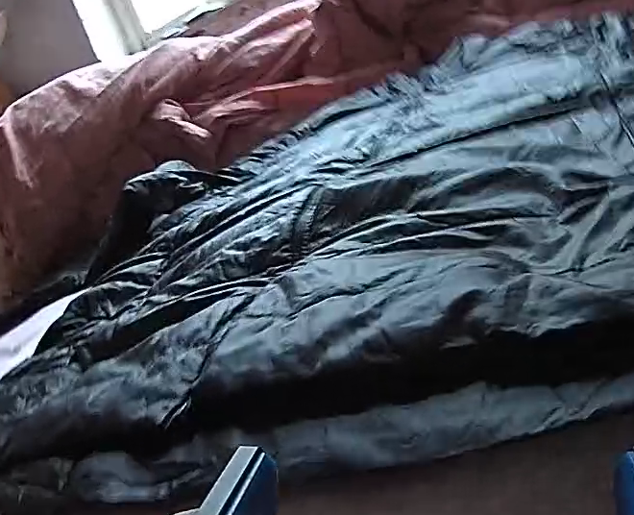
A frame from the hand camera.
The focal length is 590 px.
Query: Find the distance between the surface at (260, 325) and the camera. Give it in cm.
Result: Approximately 20.5 centimetres.
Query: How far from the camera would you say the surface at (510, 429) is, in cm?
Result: Looks like 11.8 centimetres.
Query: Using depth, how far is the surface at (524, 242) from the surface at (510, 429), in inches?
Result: 3.5 inches
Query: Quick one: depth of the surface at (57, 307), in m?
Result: Maybe 0.589 metres.
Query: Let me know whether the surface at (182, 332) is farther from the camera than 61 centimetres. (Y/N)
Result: N.
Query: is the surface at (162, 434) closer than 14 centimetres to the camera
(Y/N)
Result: N.
